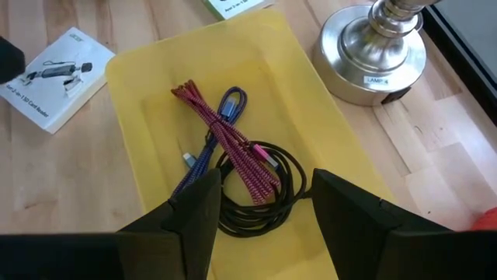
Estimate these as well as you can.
- distance gripper fingertips→the translucent yellow bin at (242,53)?
- 24.4 centimeters
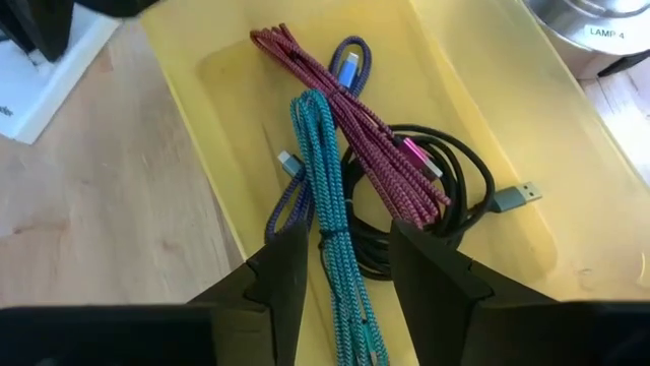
- distance gripper fingertips→the translucent yellow bin at (470,77)?
- 18.0 centimeters
